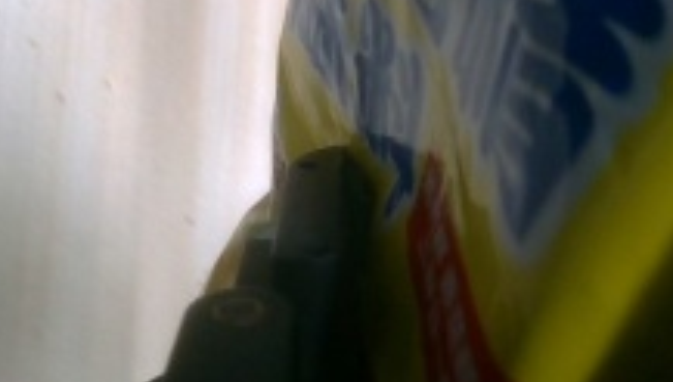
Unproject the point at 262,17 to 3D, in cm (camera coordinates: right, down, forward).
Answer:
(-3.0, -7.0, 26.8)

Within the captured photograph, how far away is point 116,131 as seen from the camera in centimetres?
21.3

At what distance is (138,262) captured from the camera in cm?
22.0

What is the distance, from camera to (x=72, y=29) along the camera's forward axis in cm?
20.0

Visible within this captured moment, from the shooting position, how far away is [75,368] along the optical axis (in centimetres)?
20.2

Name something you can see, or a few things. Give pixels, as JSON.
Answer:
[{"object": "bag", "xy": [615, 97]}]

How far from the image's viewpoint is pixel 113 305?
0.695ft

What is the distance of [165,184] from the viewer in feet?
0.752

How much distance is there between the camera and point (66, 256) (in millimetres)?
199

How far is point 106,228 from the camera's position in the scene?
0.210 m

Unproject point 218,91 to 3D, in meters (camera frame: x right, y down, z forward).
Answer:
(-0.044, -0.037, 0.249)
